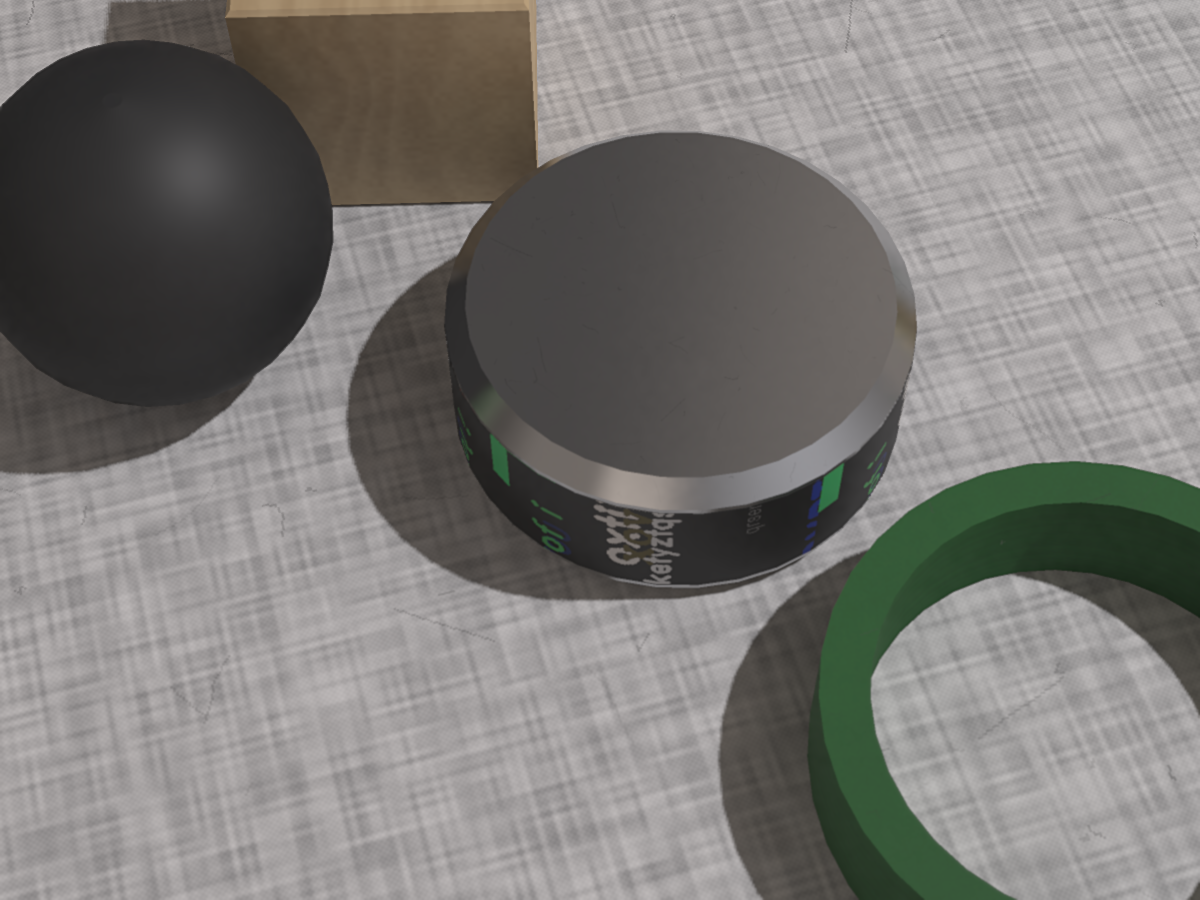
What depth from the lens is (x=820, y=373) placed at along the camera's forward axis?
1.145 ft

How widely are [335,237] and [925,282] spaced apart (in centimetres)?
12.0

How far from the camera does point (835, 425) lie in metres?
0.343

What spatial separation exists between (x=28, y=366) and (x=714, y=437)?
14.2cm

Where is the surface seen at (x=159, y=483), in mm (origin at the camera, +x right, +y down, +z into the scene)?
(-83, 6, 379)

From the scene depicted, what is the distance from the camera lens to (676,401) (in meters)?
0.346

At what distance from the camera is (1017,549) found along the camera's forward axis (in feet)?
1.180

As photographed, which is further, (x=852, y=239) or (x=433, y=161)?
(x=433, y=161)

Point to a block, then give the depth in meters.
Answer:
(402, 91), 0.386 meters

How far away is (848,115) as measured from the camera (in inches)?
16.84

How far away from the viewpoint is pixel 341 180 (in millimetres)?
408

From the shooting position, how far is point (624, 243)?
1.197 ft

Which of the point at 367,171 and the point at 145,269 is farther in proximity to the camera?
the point at 367,171

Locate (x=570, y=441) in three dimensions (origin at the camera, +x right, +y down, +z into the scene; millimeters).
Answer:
(-5, -1, 342)

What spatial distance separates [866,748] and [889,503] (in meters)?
0.066

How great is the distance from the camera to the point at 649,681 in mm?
356

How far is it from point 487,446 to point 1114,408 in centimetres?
12.3

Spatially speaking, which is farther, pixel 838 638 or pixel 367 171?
pixel 367 171
